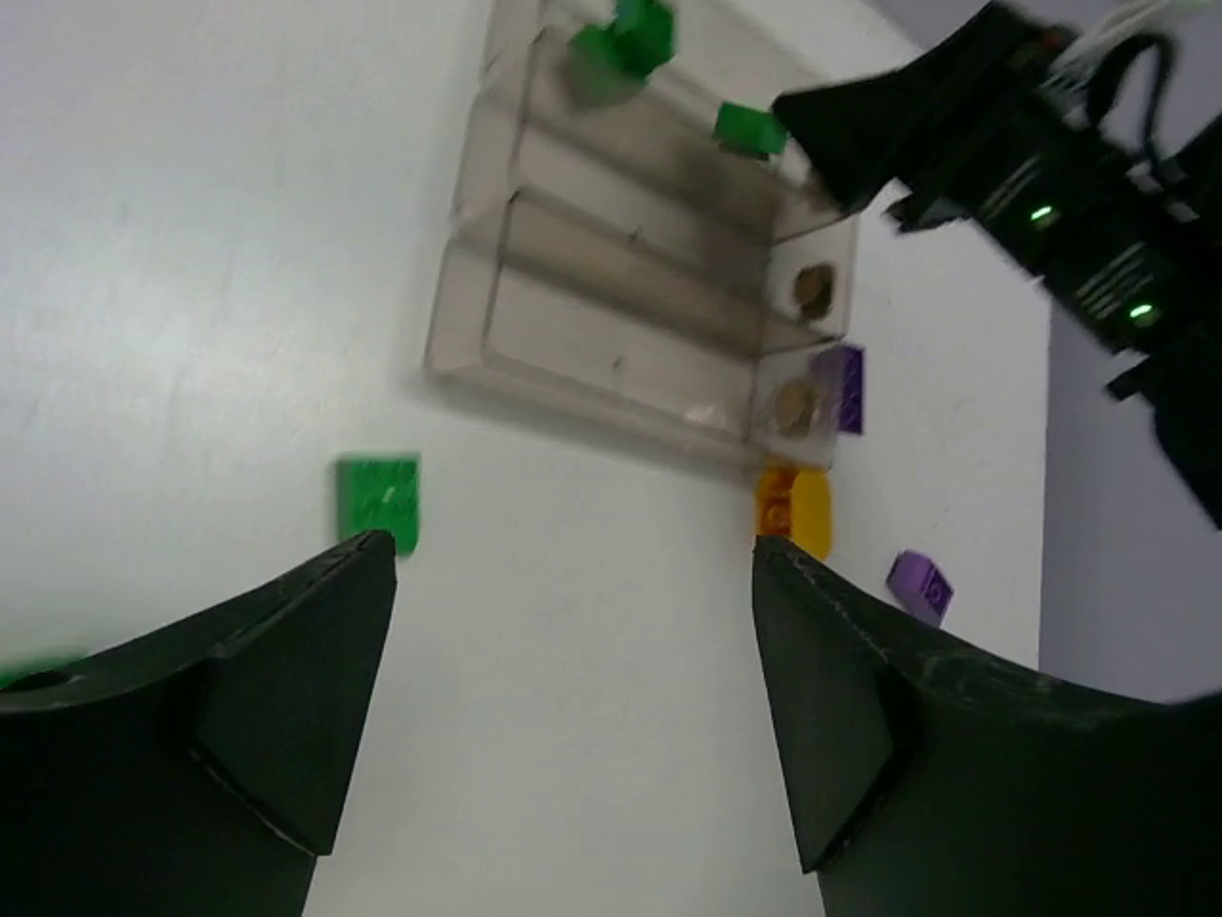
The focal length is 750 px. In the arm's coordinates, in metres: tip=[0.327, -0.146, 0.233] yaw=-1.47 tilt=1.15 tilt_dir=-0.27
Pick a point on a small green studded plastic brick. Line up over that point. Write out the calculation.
Small green studded plastic brick: pixel (375, 488)
Where the gripper would land: (276, 556)
Offset right in the image ~ 0.033 m
Offset up in the image ~ 0.030 m
Image right, in the arm's axes = (cos(yaw), sin(yaw)) = (cos(-1.47), sin(-1.47)) = (0.101, -0.995)
Image up, in the arm's axes = (-sin(yaw), cos(yaw)) = (0.995, 0.101)
Move = offset right * image right + offset up * image up = 0.033 * (0.101, -0.995) + 0.030 * (0.995, 0.101) = (0.033, -0.030) m
Goal = tip + move = (0.327, -0.146) + (0.033, -0.030) = (0.360, -0.176) m
Length of the move = sqrt(0.033**2 + (-0.030)**2) = 0.045 m
Lined up already (within 0.02 m)? 0.045 >= 0.02, so no
